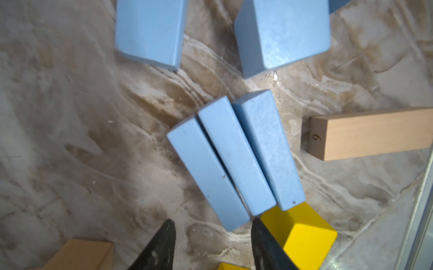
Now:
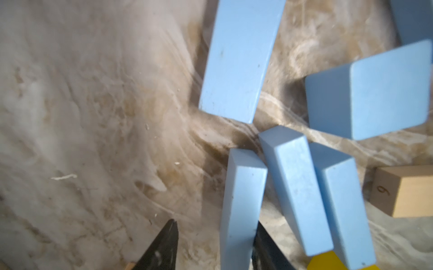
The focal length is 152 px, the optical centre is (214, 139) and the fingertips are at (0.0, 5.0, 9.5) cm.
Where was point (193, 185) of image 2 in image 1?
[131, 146]
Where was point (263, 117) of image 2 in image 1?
[196, 67]
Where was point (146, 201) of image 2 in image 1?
[81, 167]
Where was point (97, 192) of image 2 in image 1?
[21, 161]
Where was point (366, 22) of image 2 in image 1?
out of view
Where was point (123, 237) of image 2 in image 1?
[59, 210]
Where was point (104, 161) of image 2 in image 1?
[23, 122]
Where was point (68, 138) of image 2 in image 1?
out of view
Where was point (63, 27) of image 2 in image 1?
out of view
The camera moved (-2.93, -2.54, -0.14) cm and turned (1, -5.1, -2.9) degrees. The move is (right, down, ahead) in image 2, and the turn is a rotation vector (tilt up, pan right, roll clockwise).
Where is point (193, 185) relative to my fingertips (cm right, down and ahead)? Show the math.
Match in image 1: (131, 146)
Lens distortion: small
Corrected for the turn = (131, 146) rotated by (-1, 5.1, 2.9) degrees = (147, 145)
Shift in x = 147 - 193 = -46 px
Pixels from centre = 147 - 214 = -67 px
Depth = (focal length * move right - pixels from centre * move ahead) / shift = (152 * (-2.93) - (-67) * (-0.14)) / (-46) = (-445.36 - 9.38) / (-46) = -454.74 / (-46) = 9.9 cm
Right of the camera = (x - centre x) * depth / focal length = (193 - 214) * 9.9 / 152 = -1.4 cm
Down from the camera = (y - centre y) * depth / focal length = (185 - 139) * 9.9 / 152 = 3.0 cm
Offset = (right, down, depth) - fingertips = (-1.4, 3.0, 9.9) - (0.0, 5.0, 9.5) = (-1.4, -2.0, 0.4) cm
Would the fingertips close on that exact spot? no
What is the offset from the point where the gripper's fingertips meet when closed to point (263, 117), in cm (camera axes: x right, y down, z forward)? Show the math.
Match in image 1: (196, 67)
Lens distortion: small
Corrected for the turn = (196, 67) rotated by (-1, 5.1, 2.9) degrees = (213, 70)
Shift in x = 213 - 263 = -50 px
Pixels from centre = 213 - 214 = -1 px
Depth = (focal length * move right - pixels from centre * move ahead) / shift = (152 * (-2.93) - (-1) * (-0.14)) / (-50) = (-445.36 - 0.14) / (-50) = -445.5 / (-50) = 8.9 cm
Right of the camera = (x - centre x) * depth / focal length = (263 - 214) * 8.9 / 152 = 2.9 cm
Down from the camera = (y - centre y) * depth / focal length = (117 - 139) * 8.9 / 152 = -1.3 cm
Offset = (right, down, depth) - fingertips = (2.9, -1.3, 8.9) - (0.0, 5.0, 9.5) = (2.9, -6.3, -0.6) cm
Would the fingertips close on that exact spot? no
